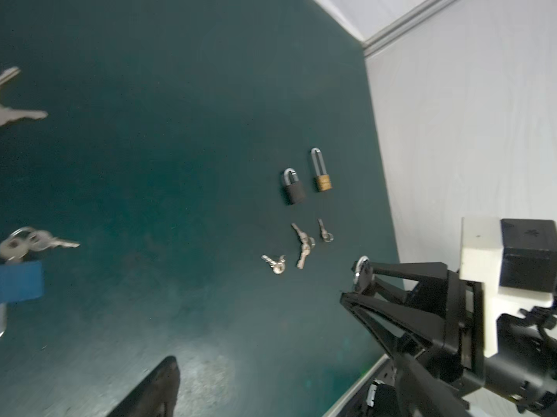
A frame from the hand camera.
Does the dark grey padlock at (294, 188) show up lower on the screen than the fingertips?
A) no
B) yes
A

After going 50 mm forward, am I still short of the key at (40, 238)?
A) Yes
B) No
A

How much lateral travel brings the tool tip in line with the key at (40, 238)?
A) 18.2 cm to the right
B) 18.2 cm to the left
B

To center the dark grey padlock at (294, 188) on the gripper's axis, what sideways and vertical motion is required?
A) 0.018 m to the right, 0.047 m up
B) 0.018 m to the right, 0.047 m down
B

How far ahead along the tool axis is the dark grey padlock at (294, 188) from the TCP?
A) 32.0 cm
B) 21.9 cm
A

